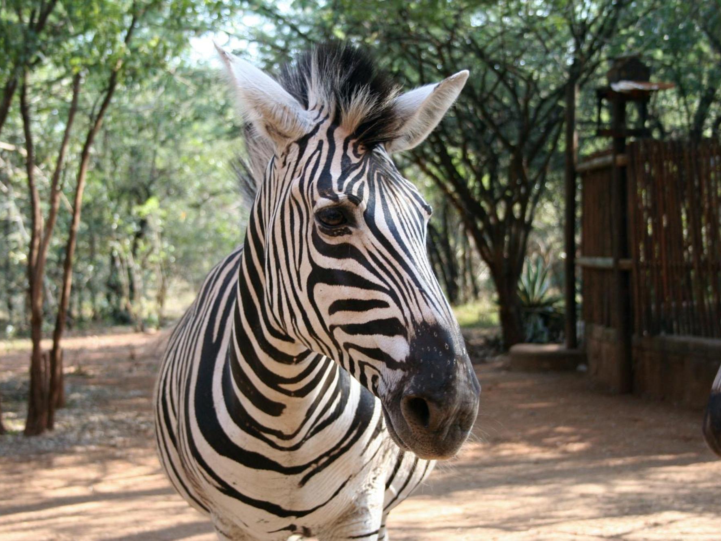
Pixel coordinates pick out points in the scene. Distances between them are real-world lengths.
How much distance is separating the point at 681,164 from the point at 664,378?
2294 mm

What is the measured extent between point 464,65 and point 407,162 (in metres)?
2.92

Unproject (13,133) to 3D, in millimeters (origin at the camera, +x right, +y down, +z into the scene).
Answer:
(-6021, -2373, 13024)

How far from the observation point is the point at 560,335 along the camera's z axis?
13.3 metres

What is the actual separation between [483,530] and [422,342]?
11.4ft

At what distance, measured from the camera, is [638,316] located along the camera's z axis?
8663 mm

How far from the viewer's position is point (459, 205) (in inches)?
484

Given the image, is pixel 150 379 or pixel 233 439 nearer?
pixel 233 439

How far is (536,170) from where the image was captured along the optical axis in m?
14.2

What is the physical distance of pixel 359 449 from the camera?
236 centimetres

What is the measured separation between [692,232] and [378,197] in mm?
6842

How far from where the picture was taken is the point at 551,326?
13.4 metres

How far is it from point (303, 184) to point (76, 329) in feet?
57.9

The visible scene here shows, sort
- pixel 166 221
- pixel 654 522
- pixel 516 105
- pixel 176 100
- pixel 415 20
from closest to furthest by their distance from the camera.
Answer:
pixel 654 522, pixel 415 20, pixel 516 105, pixel 176 100, pixel 166 221

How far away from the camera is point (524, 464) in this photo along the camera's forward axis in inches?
258

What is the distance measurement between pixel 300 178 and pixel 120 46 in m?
5.52

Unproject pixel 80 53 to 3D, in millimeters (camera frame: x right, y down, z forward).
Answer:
(-2543, -1971, 6840)

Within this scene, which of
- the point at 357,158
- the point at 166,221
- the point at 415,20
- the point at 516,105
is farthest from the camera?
the point at 166,221

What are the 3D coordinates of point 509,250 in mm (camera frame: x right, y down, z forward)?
(2442, -327, 12546)

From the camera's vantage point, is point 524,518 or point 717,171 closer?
point 524,518

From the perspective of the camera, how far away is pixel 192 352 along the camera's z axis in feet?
9.16

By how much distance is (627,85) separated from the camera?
852 centimetres

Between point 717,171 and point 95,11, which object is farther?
point 717,171
